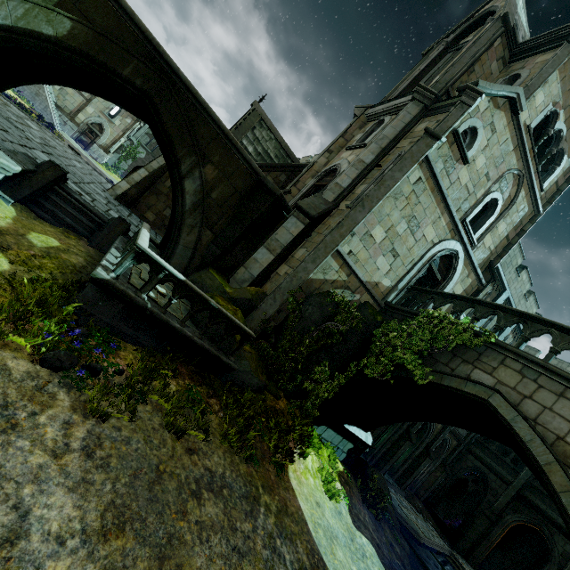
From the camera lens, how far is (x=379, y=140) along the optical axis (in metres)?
11.7

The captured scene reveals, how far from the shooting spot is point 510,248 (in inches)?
536

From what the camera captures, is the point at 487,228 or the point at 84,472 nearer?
the point at 84,472

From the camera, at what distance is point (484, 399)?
7258 mm

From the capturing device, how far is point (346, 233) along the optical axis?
949cm

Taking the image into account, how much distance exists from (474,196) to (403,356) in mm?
7773

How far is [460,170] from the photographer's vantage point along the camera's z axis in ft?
36.4

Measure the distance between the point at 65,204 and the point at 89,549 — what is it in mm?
8993

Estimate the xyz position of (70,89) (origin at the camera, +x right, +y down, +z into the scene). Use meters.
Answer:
(-23.50, -21.45, 31.27)

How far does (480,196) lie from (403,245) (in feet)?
14.5

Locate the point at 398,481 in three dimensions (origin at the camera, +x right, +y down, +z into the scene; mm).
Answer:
(7464, 12909, 18734)

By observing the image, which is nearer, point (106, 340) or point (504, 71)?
point (106, 340)

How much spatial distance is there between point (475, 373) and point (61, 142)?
74.9 feet

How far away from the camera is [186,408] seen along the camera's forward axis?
6.05 m

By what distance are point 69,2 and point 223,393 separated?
10.7 metres

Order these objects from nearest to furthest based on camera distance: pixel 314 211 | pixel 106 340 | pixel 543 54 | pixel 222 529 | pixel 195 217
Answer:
1. pixel 222 529
2. pixel 106 340
3. pixel 195 217
4. pixel 314 211
5. pixel 543 54

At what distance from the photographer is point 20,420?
11.8 ft

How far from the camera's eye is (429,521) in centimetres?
1791

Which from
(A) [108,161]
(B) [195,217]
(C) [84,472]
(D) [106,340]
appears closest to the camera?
(C) [84,472]

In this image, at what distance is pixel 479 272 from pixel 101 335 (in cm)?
1454

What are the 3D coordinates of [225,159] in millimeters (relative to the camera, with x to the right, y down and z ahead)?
(-2028, -4284, 9758)

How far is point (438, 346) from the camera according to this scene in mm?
8586

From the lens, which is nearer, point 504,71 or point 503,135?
point 503,135
